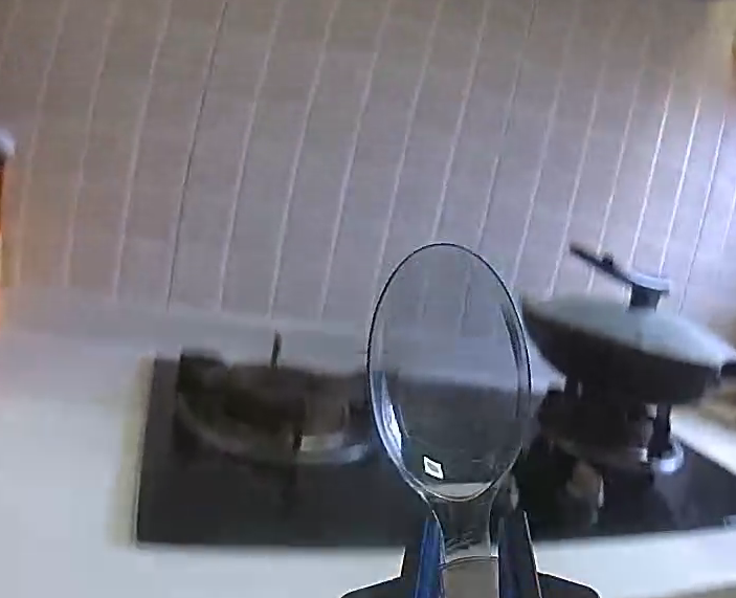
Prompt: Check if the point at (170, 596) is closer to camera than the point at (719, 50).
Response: Yes.

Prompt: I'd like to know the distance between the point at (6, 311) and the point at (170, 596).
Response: 60.1 cm.

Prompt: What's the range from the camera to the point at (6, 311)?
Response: 79.3 cm.

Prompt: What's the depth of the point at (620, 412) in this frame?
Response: 75.1 cm.

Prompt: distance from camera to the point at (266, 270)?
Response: 90.1 cm.

